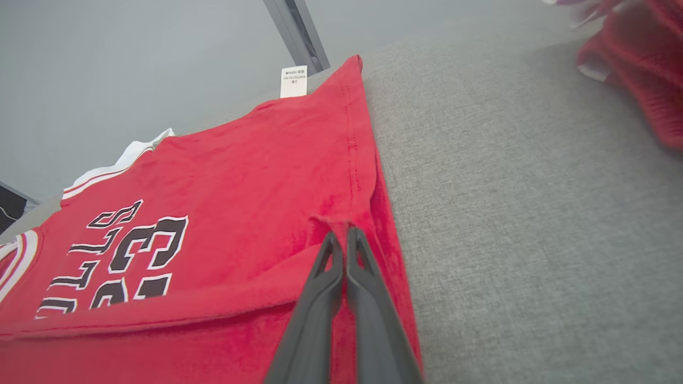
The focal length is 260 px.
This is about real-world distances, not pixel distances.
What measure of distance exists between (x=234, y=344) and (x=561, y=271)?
0.14 m

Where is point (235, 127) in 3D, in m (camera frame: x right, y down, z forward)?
(-0.103, -0.082, 0.251)

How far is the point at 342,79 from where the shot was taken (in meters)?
0.21

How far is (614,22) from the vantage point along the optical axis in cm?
12.0

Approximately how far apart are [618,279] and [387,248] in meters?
0.09

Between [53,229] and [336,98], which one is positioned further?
[53,229]

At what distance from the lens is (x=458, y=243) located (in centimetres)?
11.9

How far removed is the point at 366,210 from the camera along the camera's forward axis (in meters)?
0.13

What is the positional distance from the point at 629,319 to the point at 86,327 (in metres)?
0.26

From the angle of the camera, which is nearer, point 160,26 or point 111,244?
point 111,244

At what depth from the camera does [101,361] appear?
5.52 inches

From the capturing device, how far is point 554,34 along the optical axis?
18.5cm

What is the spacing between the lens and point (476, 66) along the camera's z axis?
0.632 feet

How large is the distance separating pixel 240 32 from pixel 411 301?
609 millimetres

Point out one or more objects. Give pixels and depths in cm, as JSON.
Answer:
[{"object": "white tag", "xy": [294, 81], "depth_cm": 24.7}]

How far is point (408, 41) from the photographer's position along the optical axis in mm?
271

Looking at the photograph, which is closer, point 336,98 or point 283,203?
point 283,203

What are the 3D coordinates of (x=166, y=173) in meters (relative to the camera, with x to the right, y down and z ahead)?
(-0.162, -0.036, 0.240)
